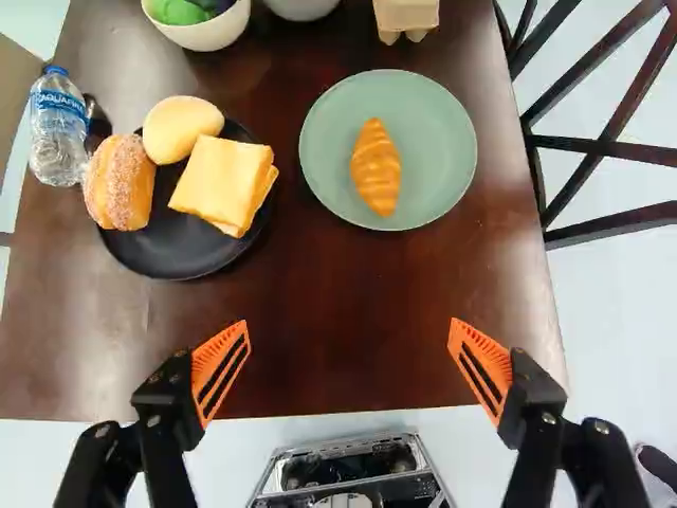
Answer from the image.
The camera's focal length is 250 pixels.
> Would moving the croissant leftward in the camera view bring it horizontally closer to the round roll?
yes
> Which side of the round roll would you tap to send it away from the middle of the picture, left or right?
right
> If the ratio of the length of the green plate at (x=428, y=126) to the length of the round roll were reported as less than 1, would that be an error?
yes
> Does the green plate at (x=428, y=126) need a smaller clear spot on the shelf than the round roll before the robot sets it down?
no
